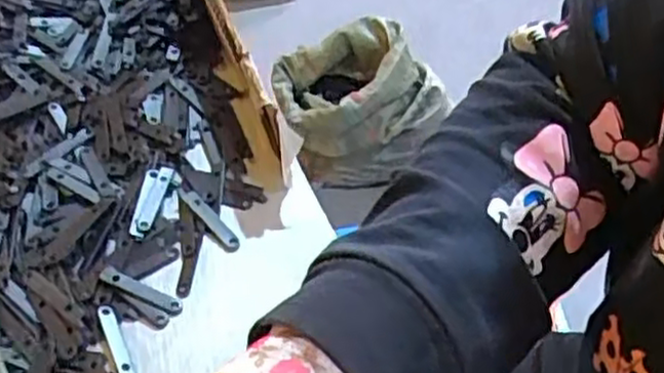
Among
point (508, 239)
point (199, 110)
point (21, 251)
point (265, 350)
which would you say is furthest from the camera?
point (199, 110)

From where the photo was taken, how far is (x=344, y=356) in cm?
26.8

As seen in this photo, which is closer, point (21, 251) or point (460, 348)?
point (460, 348)

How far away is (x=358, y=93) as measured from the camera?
1.351m

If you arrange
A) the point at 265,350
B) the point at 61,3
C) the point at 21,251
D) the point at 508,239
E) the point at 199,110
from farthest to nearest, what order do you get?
the point at 61,3 > the point at 199,110 > the point at 21,251 > the point at 508,239 > the point at 265,350

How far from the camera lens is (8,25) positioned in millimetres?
570

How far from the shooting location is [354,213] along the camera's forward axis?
162.8cm

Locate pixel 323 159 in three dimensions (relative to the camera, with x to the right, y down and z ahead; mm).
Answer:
(-15, -52, 1510)

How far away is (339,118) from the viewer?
138.7 cm

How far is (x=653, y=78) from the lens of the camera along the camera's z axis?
0.306 m

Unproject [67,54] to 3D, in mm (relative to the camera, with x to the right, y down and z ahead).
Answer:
(-185, -92, 551)

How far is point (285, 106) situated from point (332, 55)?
142mm

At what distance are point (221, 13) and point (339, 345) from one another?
29.1 cm

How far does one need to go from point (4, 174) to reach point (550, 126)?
1.086 feet

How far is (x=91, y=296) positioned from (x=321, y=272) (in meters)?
0.165

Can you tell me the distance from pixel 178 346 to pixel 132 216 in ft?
0.318

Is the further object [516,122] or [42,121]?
[42,121]

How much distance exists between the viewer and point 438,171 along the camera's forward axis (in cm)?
33.3

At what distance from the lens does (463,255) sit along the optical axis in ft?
0.990

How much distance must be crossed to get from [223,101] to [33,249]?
151mm

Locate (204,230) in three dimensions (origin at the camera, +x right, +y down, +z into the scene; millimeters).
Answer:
(-72, 25, 444)

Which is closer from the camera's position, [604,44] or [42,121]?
[604,44]

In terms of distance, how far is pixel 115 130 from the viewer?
0.501m
